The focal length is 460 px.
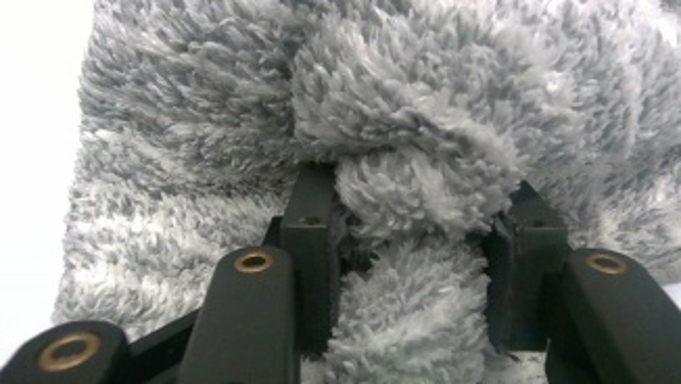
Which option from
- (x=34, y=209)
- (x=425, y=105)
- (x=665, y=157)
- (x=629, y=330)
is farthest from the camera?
(x=34, y=209)

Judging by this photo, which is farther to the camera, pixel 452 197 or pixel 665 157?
pixel 665 157

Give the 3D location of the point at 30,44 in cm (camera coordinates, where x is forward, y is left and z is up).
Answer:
(21.0, 13.5, 6.4)

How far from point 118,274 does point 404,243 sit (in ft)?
0.205

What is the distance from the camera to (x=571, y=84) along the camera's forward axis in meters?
0.084

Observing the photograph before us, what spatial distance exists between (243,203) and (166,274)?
23 mm

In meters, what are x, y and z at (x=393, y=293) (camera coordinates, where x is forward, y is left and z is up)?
(0.088, -0.011, -0.020)

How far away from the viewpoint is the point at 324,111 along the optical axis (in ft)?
0.288

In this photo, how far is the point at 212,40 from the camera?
3.60 inches

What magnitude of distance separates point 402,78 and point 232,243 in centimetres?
5.4

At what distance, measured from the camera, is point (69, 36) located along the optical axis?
210 mm

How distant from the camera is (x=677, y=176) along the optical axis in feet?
0.345

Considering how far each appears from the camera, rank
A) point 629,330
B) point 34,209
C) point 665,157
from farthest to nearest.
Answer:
point 34,209 > point 665,157 > point 629,330

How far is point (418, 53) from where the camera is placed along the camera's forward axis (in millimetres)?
80

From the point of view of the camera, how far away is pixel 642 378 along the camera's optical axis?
2.04 inches

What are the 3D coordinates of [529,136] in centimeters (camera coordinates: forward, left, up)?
(8.3, -3.6, 1.0)

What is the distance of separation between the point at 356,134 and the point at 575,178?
0.050 m

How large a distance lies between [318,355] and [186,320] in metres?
0.025

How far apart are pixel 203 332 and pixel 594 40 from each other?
3.37 inches

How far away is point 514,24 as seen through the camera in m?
0.079

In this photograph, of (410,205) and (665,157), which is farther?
(665,157)

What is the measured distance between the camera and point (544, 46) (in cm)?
8.1
